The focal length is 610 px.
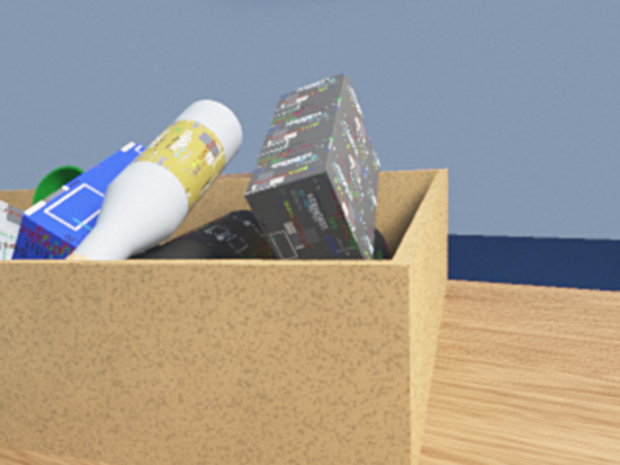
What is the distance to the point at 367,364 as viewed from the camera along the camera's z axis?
0.286m

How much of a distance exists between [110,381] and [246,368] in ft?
0.272

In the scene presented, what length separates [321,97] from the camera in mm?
517

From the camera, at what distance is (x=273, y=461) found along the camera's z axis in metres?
0.309

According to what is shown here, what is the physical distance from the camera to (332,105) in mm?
495

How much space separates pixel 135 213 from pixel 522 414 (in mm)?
283

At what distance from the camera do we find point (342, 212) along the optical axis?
1.411 feet

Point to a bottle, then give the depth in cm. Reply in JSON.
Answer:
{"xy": [163, 183], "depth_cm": 44.4}

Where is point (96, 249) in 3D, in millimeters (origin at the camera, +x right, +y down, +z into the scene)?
(-141, 11, 393)

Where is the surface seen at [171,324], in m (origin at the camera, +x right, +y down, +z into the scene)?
(-0.071, 0.048, 0.308)

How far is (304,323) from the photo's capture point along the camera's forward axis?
11.41 inches

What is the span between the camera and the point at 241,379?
0.998 feet

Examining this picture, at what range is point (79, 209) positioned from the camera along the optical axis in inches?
18.49

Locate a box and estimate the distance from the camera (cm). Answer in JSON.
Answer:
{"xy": [317, 176], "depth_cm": 41.5}
